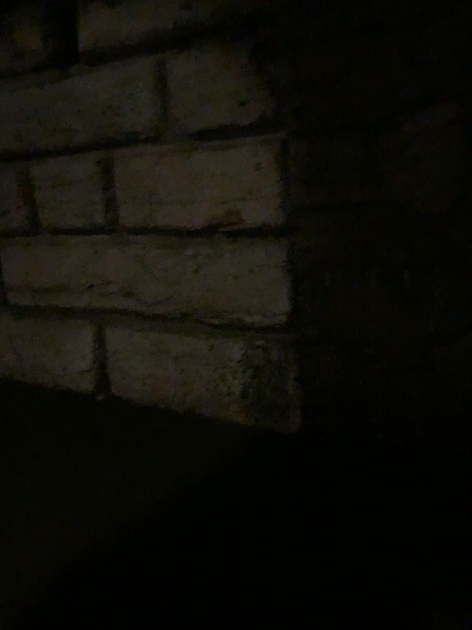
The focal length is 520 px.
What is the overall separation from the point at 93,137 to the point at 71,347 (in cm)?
125

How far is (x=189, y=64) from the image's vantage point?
2.38 metres

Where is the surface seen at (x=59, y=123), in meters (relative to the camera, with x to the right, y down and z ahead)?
(-0.96, -1.01, 2.85)

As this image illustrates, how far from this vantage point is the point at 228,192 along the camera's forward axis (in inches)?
96.1

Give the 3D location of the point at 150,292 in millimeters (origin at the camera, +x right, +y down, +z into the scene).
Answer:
(-461, -83, 2836)

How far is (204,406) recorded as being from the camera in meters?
2.79

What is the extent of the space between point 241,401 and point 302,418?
1.06 feet

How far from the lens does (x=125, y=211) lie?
2770 mm

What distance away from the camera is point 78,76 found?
2.75 meters

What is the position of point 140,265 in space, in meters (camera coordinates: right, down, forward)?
(-0.51, -0.23, 2.82)

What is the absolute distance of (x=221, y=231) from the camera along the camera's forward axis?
99.2 inches

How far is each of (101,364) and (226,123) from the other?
159cm

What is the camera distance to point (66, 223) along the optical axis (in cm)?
300

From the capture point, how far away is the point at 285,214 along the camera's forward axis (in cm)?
232

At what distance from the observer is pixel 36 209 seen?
10.2ft
